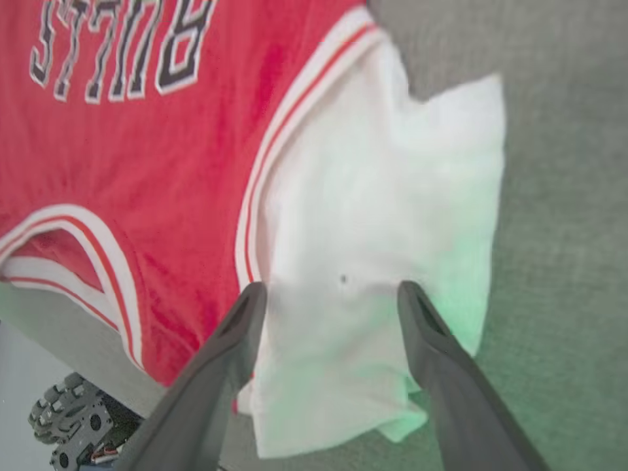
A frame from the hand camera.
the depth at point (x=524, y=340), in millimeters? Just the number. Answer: 107
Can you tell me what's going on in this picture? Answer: Two dark gripper fingers reach over a crumpled white cloth lying beside a red sports jersey on a grey surface, with a mechanical-looking object in the lower left corner.
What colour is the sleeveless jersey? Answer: It is red with white trim.
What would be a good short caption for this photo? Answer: Gripper above a white cloth and jersey
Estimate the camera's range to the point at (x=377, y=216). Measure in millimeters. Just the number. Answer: 114
